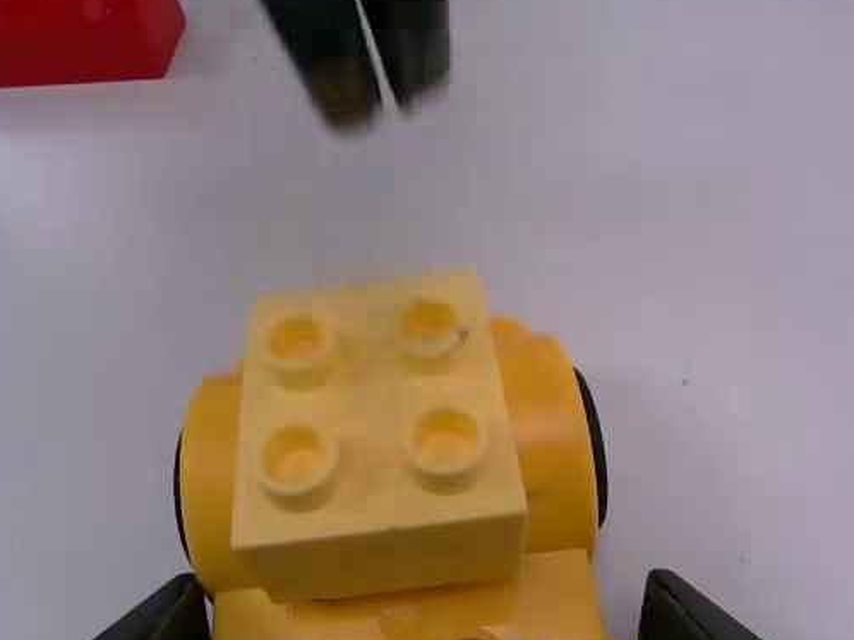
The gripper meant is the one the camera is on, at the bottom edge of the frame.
<question>To point the jaws dead-on at the block seen at (378, 474), how much should they move horizontally and vertically in the tool frame?
A. left 1 centimeter, down 3 centimeters
B. left 1 centimeter, up 3 centimeters</question>
<answer>B. left 1 centimeter, up 3 centimeters</answer>
<question>Give me the range from the camera to the block seen at (378, 474).
A. 4 centimeters
B. 1 centimeter
C. 8 centimeters
D. 2 centimeters</question>
<answer>C. 8 centimeters</answer>
